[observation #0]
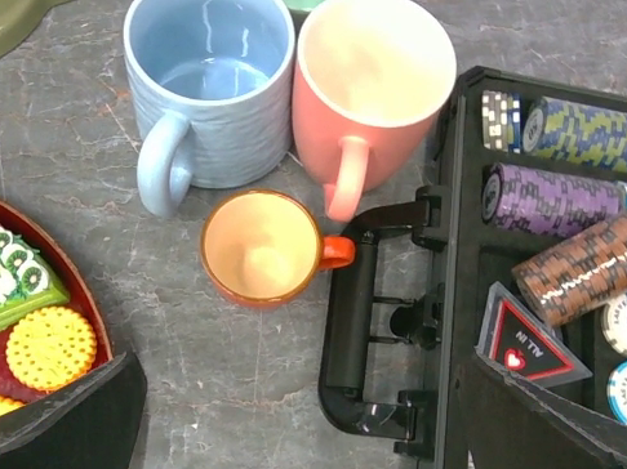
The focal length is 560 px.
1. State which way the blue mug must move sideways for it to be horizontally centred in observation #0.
right
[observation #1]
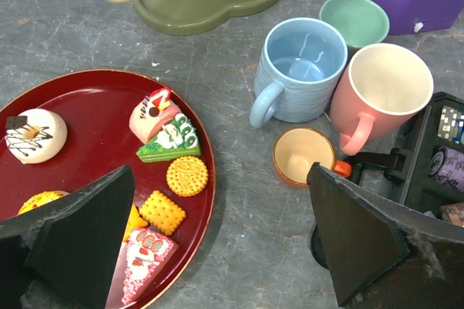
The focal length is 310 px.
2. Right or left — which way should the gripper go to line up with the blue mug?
right
